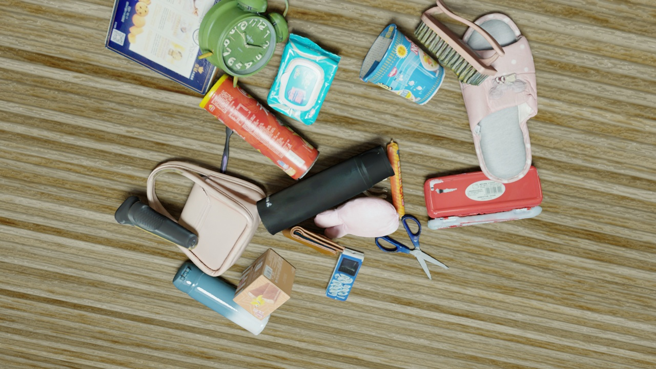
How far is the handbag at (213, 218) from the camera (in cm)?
91.3
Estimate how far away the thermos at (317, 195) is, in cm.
84.0
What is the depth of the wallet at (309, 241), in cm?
90.0
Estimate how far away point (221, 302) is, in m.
0.985
